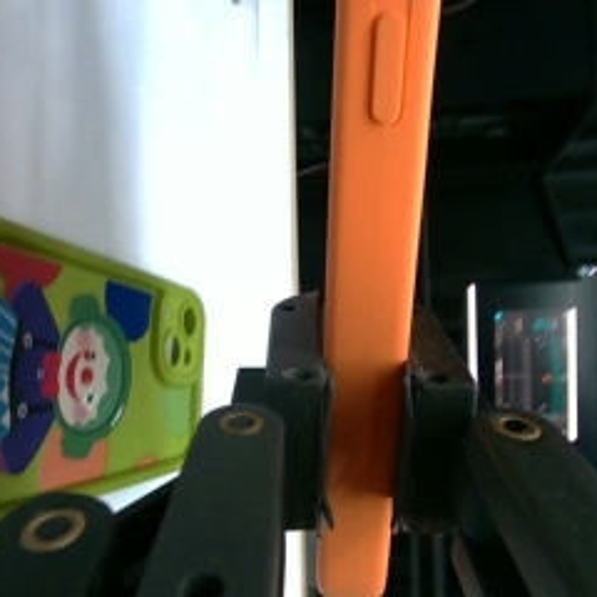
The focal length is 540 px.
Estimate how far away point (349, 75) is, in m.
0.07
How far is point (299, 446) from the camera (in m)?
0.08
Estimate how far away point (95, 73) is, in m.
0.19
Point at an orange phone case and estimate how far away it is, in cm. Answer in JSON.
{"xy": [386, 28], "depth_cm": 6.8}
